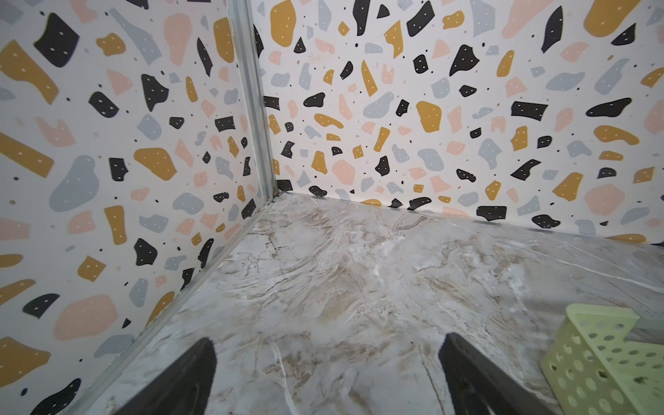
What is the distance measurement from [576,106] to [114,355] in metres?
0.78

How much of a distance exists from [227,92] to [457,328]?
1.697ft

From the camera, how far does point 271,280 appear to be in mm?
364

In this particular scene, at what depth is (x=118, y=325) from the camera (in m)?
0.31

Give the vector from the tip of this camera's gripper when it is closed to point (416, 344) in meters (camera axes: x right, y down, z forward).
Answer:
(0.108, 0.097, 0.191)

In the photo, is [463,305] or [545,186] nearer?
[463,305]

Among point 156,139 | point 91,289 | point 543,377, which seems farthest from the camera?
point 156,139

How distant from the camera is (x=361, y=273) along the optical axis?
0.37 meters

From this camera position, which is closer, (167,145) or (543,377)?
(543,377)

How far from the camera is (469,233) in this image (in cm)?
44.7

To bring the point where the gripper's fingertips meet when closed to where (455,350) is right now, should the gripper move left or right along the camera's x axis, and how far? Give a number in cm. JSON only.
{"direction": "right", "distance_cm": 4.6}

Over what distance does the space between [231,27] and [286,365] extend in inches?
20.42

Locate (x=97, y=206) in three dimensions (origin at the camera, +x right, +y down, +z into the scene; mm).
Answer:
(-272, -9, 273)

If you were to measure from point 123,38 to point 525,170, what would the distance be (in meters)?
0.66

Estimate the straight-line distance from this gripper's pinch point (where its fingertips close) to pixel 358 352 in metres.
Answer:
0.21

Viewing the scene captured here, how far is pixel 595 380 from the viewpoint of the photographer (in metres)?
0.20

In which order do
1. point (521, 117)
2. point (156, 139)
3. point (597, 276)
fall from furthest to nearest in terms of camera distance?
point (521, 117) > point (597, 276) > point (156, 139)

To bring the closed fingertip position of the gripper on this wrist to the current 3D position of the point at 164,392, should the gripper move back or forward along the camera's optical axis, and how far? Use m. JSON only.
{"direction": "back", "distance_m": 0.028}

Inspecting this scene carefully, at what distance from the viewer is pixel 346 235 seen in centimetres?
44.3

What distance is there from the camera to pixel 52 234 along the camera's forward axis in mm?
241

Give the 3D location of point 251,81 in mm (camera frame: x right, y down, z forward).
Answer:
(-155, -250, 465)

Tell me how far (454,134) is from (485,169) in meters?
0.10

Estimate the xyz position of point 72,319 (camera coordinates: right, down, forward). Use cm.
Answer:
(-29.3, 11.1, 26.5)

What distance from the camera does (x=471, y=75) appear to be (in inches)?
15.82

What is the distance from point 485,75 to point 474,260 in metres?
0.29

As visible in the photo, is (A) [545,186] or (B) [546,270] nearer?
(B) [546,270]

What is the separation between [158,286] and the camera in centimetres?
35.8
